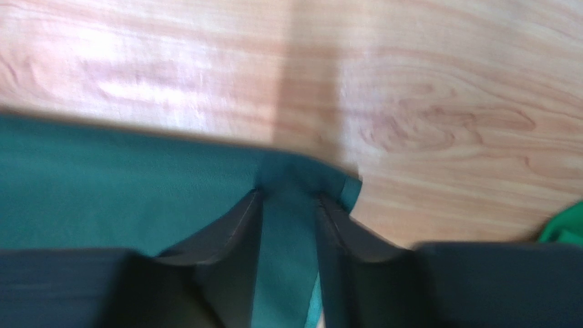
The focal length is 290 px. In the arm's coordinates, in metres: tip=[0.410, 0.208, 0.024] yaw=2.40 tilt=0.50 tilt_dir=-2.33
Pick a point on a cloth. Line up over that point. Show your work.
Cloth: pixel (106, 188)
Spot straight below the gripper: (286, 196)
Offset right in the picture: about -0.093 m
Offset up in the picture: about 0.005 m
Picture right, in the arm's axes = (cos(yaw), sin(yaw)) = (cos(2.40), sin(2.40)) = (-0.737, 0.675)
Picture up, in the arm's axes = (-sin(yaw), cos(yaw)) = (-0.675, -0.737)
Move = offset right * picture right + offset up * picture up = -0.093 * (-0.737, 0.675) + 0.005 * (-0.675, -0.737) = (0.065, -0.066) m
New position = tip + move = (0.410, 0.208) + (0.065, -0.066) = (0.475, 0.142) m
Length of the move = sqrt(0.065^2 + (-0.066)^2) = 0.093 m
Already lined up (within 0.02 m)? 0.093 >= 0.02, so no
